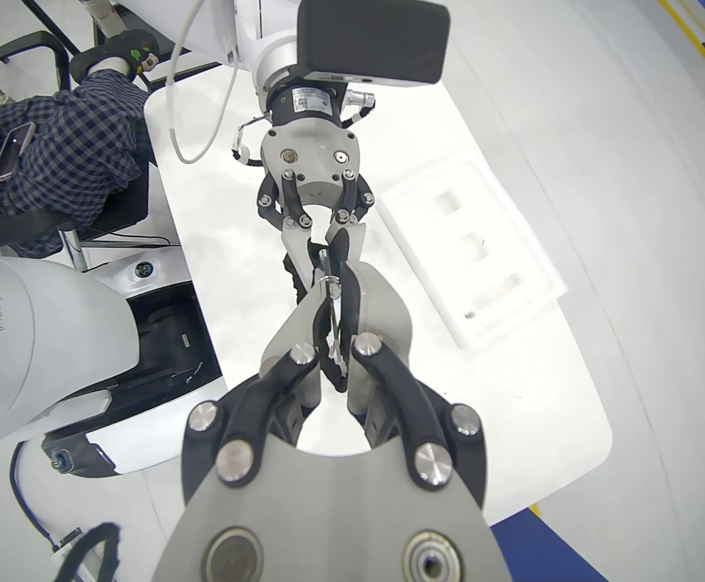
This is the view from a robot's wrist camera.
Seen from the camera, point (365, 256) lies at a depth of 18.9 inches.
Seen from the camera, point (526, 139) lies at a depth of 46.6 inches.
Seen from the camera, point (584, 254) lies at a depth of 43.2 inches.
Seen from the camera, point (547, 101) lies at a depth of 47.9 inches.
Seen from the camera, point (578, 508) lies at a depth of 36.6 inches.
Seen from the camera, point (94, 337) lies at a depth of 13.5 inches.
